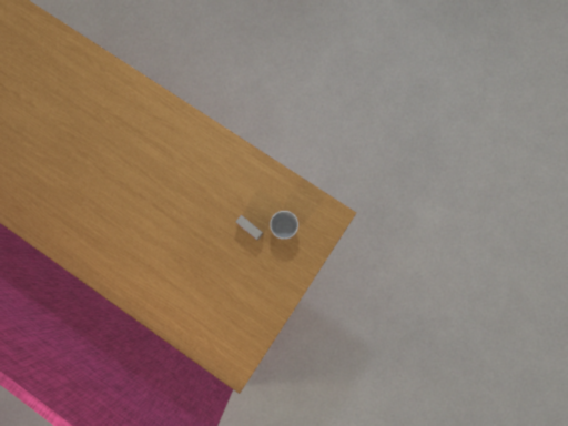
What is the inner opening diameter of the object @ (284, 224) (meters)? 0.065
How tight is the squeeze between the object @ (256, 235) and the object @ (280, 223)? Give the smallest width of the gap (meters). 0.022
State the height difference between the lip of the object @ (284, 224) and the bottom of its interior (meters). 0.056
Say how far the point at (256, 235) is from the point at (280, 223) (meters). 0.082
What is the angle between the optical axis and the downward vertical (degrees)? 9
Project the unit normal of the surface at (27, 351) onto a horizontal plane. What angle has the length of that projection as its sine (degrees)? 90
